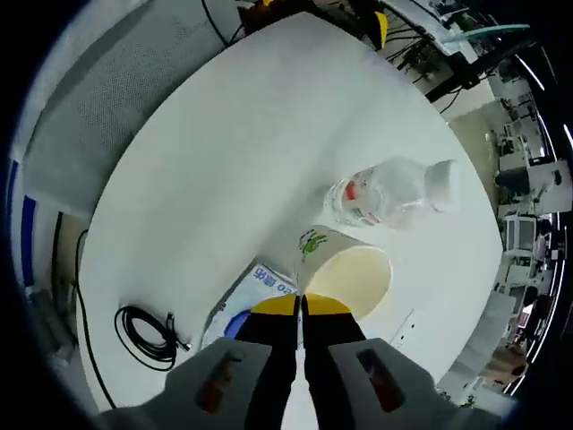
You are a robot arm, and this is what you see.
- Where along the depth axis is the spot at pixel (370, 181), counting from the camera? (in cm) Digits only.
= 14.4
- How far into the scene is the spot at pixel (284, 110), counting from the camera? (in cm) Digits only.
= 24.3
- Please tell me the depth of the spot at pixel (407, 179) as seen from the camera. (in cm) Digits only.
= 11.3
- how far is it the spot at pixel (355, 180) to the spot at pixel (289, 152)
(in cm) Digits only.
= 10.7
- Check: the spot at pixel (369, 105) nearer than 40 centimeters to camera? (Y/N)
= Y.
